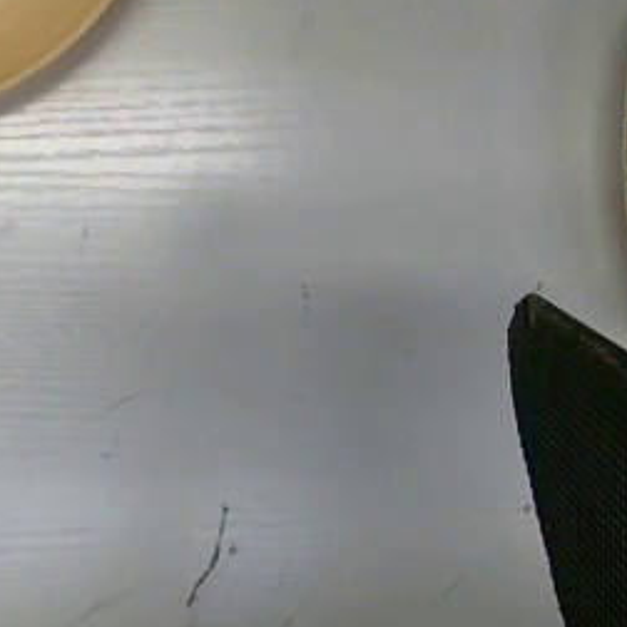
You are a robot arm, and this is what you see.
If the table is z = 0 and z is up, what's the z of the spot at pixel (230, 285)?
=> approximately 0.0cm
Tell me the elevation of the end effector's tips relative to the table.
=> approximately 21.0cm
